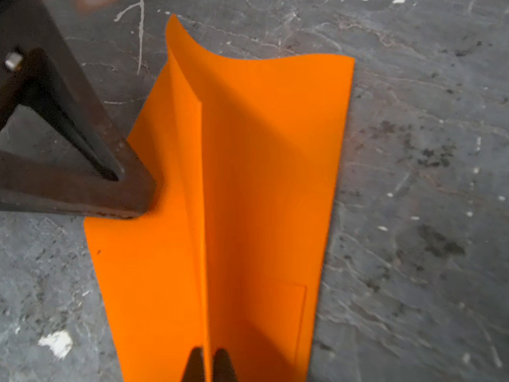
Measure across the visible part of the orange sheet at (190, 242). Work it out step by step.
Physical size ≈ 9.4 cm
Opposite edges: (85, 227), (322, 263)
Apparent size = √((322 − 85)² + (263 − 227)²) = 240 px
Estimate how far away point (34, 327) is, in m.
0.121
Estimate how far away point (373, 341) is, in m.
0.099
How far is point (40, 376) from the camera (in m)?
0.112
